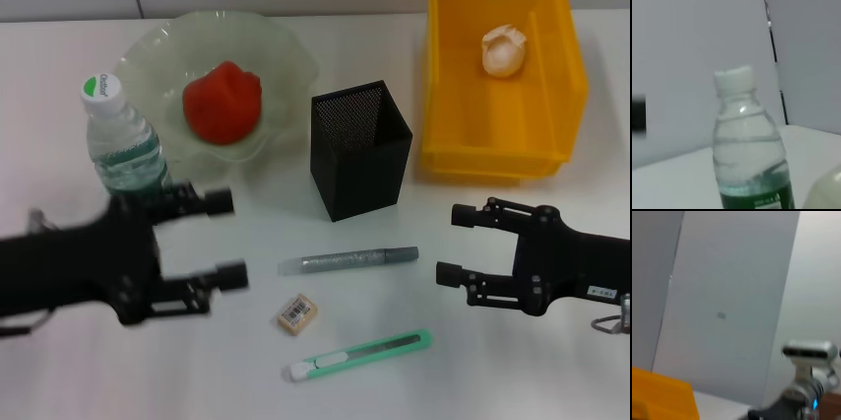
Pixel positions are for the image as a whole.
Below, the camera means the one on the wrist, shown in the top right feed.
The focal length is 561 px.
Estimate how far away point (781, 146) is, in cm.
45.1
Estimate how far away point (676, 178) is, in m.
0.803
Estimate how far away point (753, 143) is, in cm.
43.7
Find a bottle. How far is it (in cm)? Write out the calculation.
Location: (757, 190)
Edges: (718, 185), (788, 172)
Size in pixels = sqrt((788 - 718)^2 + (185 - 172)^2) = 71 px
Actual size: about 5.7 cm
Distance = focal length * actual size / size in pixels = 561 * 5.7 / 71 = 45.0 cm
